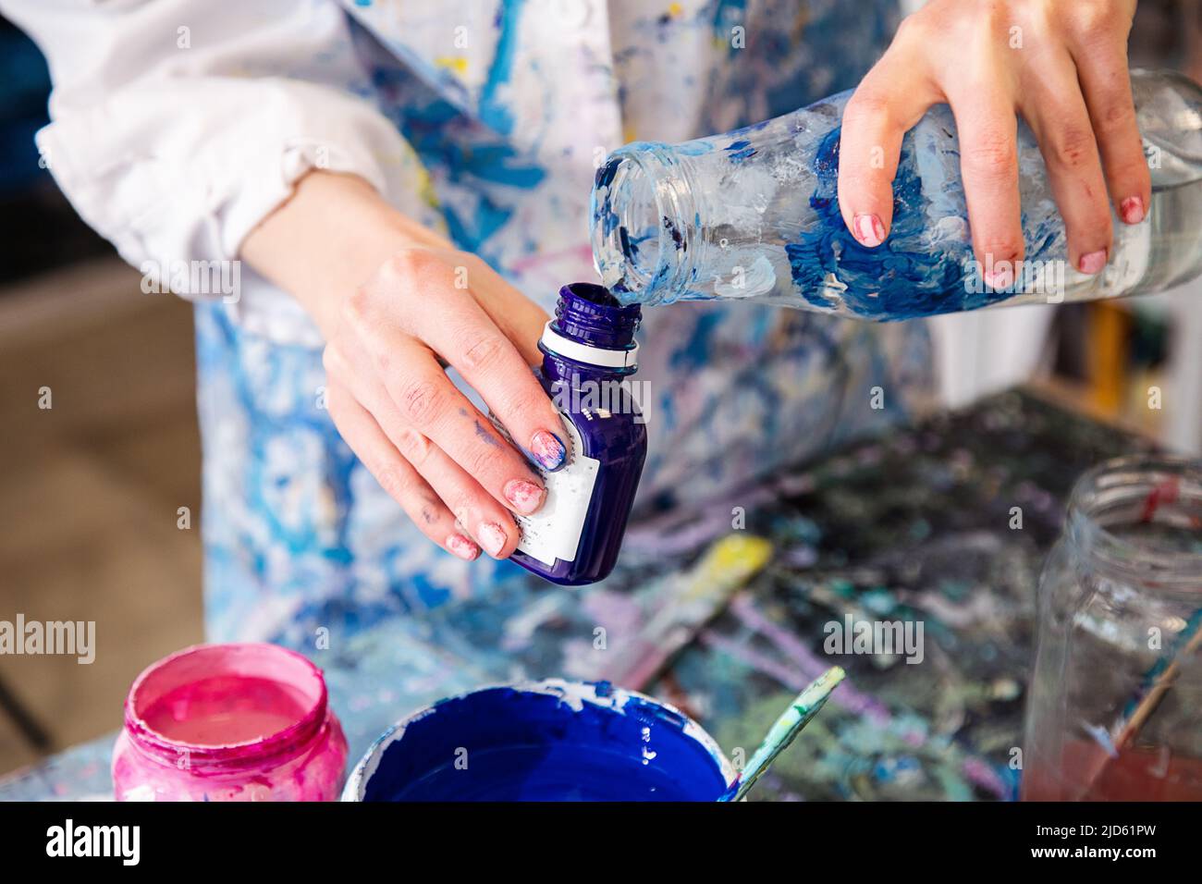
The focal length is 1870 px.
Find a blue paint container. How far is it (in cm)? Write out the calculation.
Position in the image: (545, 747)
Edges: (368, 751), (714, 743)
Apparent size = √((714 − 368)² + (751 − 743)²) = 346 px
Actual size ≈ 12.6 cm
Depth = focal length × actual size / apparent size = 1870 × 12.6 / 346 = 68.1 cm
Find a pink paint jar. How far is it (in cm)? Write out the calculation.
Position in the image: (228, 729)
Edges: (123, 731), (341, 727)
Apparent size = √((341 − 123)² + (731 − 727)²) = 218 px
Actual size ≈ 7.9 cm
Depth = focal length × actual size / apparent size = 1870 × 7.9 / 218 = 67.8 cm
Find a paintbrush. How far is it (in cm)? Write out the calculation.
Position in the image: (785, 731)
Edges: (728, 800), (838, 667)
Apparent size = √((838 − 728)² + (800 − 667)²) = 173 px
Actual size ≈ 5.8 cm
Depth = focal length × actual size / apparent size = 1870 × 5.8 / 173 = 62.7 cm
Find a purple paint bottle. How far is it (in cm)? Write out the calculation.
Position in the image: (589, 439)
Edges: (575, 583), (599, 285)
Apparent size = √((599 − 575)² + (583 − 285)²) = 299 px
Actual size ≈ 10.3 cm
Depth = focal length × actual size / apparent size = 1870 × 10.3 / 299 = 64.4 cm
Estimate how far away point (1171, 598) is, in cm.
72.2
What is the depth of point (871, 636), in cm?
84.9
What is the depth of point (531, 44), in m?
0.829
